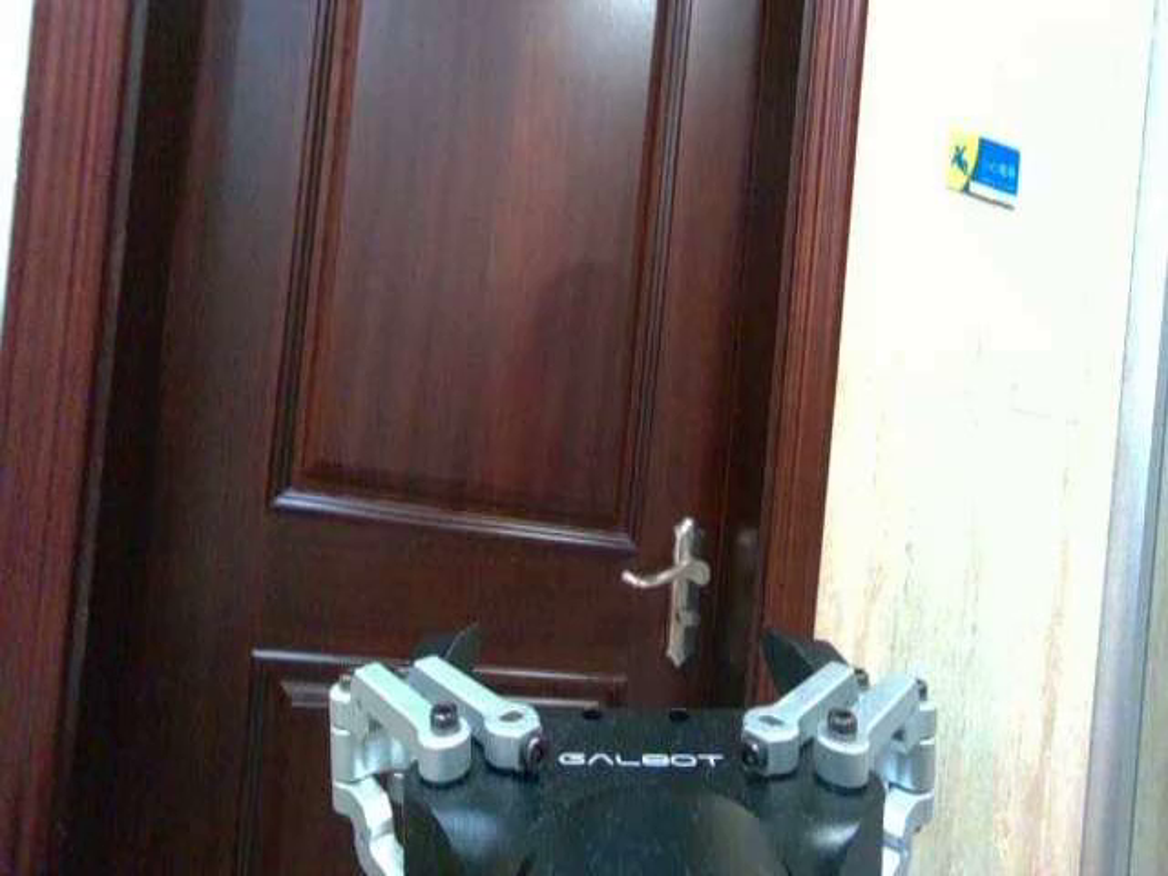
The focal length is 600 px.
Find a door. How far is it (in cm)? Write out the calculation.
Location: (491, 312)
Endpoints: (159, 416), (729, 458)
Apparent span = sqrt((729 - 159)^2 + (458 - 416)^2) = 572 px
Physical span: about 68.5 cm
Distance from the camera = focal length * physical span / apparent span = 600 * 68.5 / 572 = 71.9 cm
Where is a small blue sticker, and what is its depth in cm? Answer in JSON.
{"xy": [982, 168], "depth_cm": 81.5}
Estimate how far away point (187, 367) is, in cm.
65.5
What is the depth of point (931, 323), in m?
0.79
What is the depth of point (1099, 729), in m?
0.85
